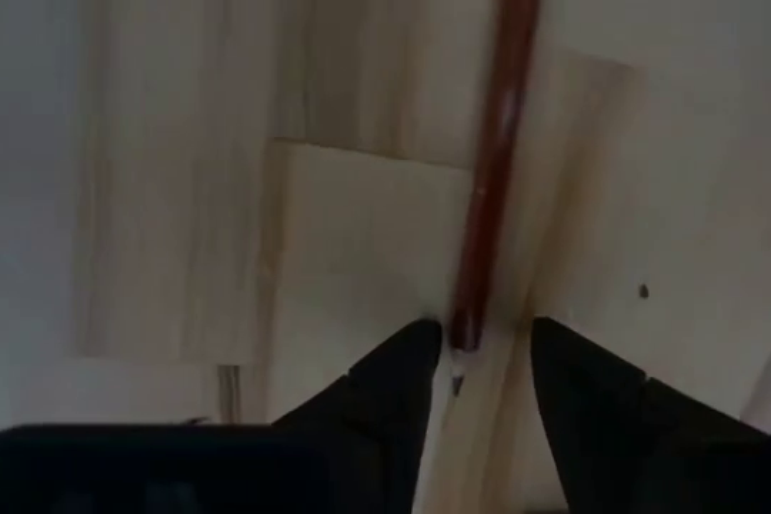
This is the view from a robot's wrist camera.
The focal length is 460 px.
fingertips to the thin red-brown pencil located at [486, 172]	1.8 inches.
